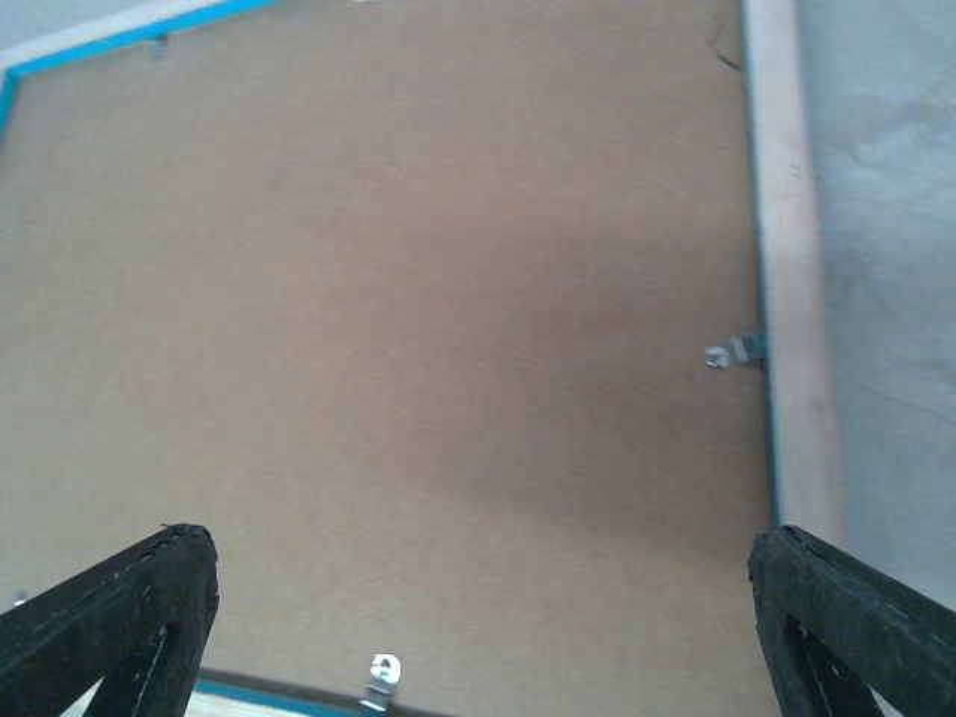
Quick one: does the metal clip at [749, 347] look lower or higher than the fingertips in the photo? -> higher
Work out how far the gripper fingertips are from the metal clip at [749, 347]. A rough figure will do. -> 120 mm
